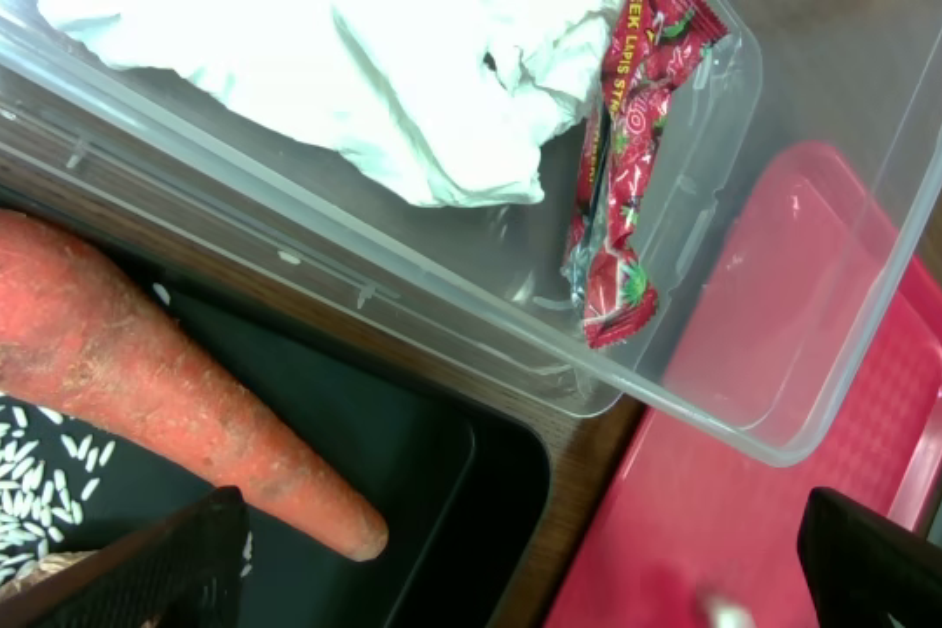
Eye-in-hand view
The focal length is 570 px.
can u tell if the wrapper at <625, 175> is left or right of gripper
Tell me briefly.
Right, I think.

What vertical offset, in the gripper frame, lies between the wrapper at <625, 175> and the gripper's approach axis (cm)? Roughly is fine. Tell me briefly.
Just 3 cm up.

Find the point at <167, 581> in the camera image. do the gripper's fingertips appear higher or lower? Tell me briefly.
The gripper's fingertips are higher in the camera image.

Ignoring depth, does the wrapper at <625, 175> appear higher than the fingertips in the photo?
Yes.

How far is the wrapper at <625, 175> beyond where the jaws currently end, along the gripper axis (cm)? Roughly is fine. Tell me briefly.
The wrapper at <625, 175> is 14 cm ahead.

